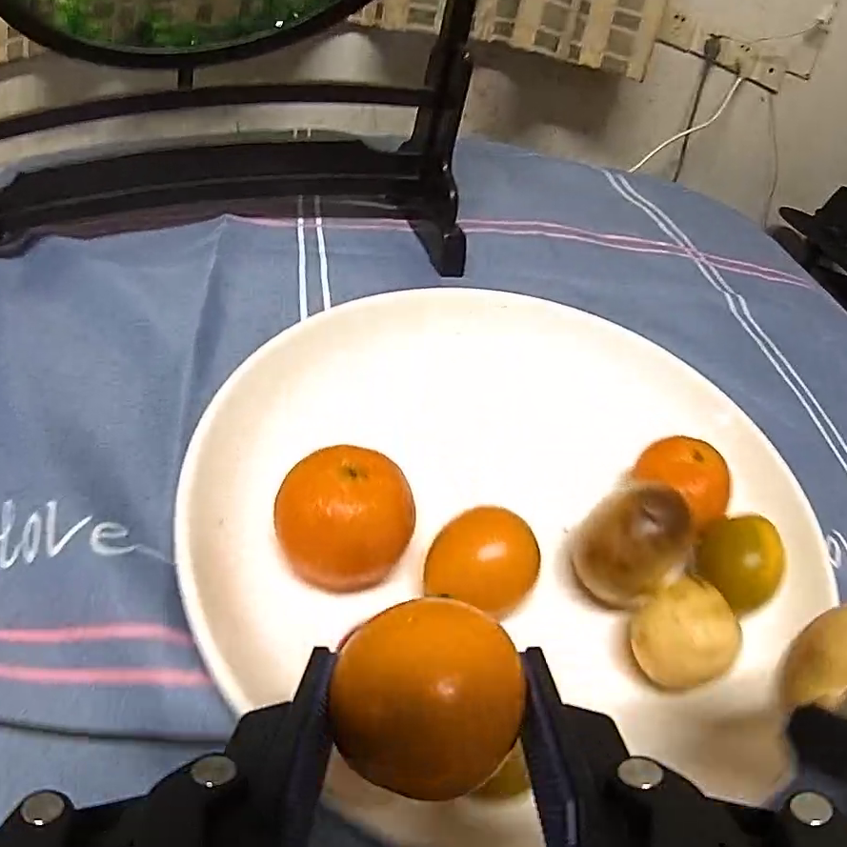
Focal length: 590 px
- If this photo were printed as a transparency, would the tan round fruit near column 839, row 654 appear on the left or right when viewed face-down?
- left
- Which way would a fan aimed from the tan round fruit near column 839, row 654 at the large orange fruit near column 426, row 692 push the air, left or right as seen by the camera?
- left
